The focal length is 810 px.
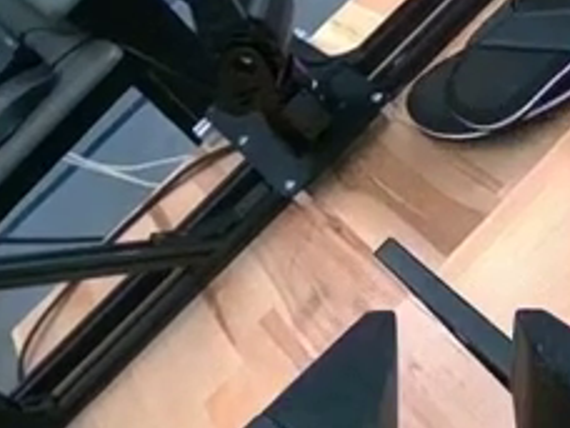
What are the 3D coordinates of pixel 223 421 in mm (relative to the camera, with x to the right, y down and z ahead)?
(-44, 156, 623)

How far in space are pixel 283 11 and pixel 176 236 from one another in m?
0.218

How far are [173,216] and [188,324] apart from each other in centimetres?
14.8

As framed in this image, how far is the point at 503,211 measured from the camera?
0.370m

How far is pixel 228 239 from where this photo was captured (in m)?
0.727

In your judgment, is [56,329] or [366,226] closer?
[366,226]

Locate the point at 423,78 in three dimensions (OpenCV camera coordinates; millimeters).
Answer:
(119, -115, 679)

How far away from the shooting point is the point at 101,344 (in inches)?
29.58

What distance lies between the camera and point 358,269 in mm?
629

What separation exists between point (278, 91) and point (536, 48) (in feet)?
0.707

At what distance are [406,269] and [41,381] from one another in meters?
0.523

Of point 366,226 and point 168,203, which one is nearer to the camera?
point 366,226

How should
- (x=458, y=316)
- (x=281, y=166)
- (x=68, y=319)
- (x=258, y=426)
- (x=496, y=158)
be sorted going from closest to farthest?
(x=258, y=426) < (x=458, y=316) < (x=496, y=158) < (x=281, y=166) < (x=68, y=319)

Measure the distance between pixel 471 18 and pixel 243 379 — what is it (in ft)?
1.233

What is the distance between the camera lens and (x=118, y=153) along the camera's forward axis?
2.852m

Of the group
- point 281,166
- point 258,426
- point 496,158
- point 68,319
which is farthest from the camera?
point 68,319

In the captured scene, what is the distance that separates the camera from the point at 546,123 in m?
0.591

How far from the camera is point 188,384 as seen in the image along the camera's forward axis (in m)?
0.672

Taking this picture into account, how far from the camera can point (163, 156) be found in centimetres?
265.7

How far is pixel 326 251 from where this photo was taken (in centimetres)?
66.5

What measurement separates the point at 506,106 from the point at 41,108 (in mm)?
644

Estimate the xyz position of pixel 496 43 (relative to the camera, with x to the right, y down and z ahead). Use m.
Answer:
(0.163, -0.131, 0.607)

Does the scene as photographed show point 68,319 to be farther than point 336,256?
Yes
